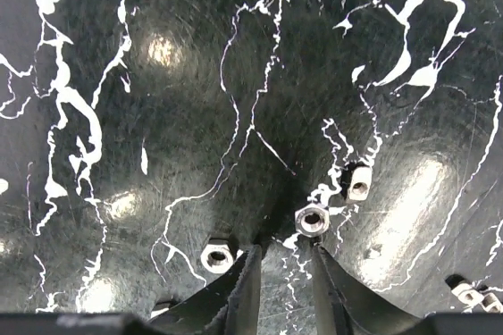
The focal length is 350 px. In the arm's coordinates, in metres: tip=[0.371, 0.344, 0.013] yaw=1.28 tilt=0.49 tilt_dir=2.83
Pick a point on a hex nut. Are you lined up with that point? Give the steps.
Hex nut: at (313, 218)
Spot straight below the gripper: (285, 251)
Error right in the image ≈ 0.012 m
Error up in the image ≈ 0.016 m
Image right, in the arm's axes = (cos(yaw), sin(yaw)) = (cos(1.28), sin(1.28)) = (0.287, 0.958)
Image up, in the arm's axes = (-sin(yaw), cos(yaw)) = (-0.958, 0.287)
Move = error right × image right + error up × image up = 0.012 × (0.287, 0.958) + 0.016 × (-0.958, 0.287) = (-0.012, 0.016) m
Target = tip + move = (0.371, 0.344) + (-0.012, 0.016) = (0.359, 0.360) m
Distance to move = √((-0.012)² + 0.016²) = 0.02000 m
Lined up (within 0.02 m)? 0.02000 ≥ 0.02, so no
